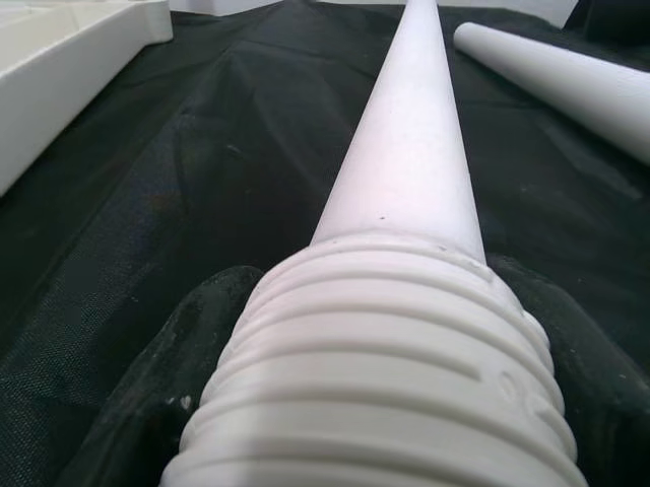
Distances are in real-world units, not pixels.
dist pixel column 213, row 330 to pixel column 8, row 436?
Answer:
Approximately 63 mm.
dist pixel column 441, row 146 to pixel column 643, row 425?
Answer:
Approximately 73 mm.
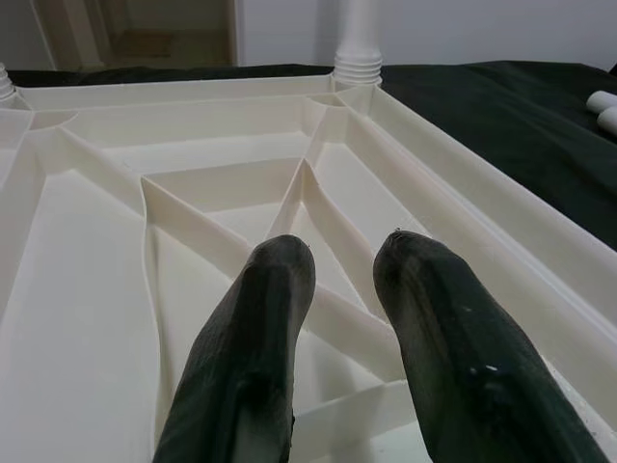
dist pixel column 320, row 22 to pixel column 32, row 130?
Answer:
Approximately 377 mm.
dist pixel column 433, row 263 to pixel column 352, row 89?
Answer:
Approximately 316 mm.
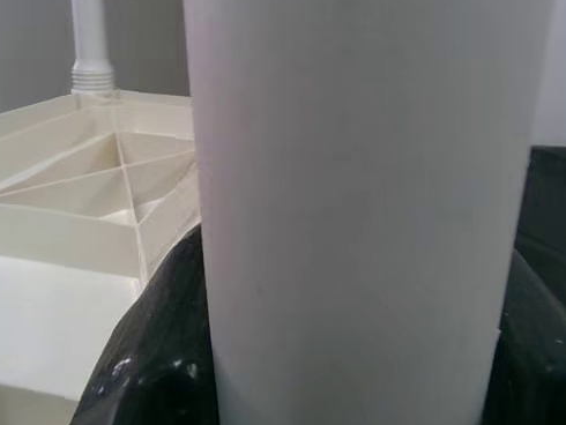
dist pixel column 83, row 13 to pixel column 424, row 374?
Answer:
Approximately 541 mm.
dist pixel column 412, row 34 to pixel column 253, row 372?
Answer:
Approximately 43 mm.
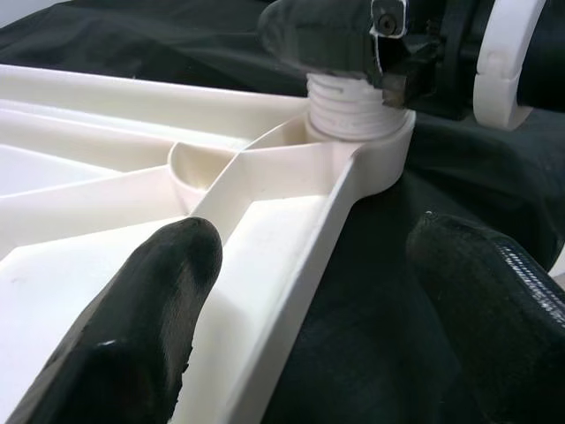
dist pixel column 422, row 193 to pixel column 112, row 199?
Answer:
Approximately 149 mm.
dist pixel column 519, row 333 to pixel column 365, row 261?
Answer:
Approximately 93 mm.
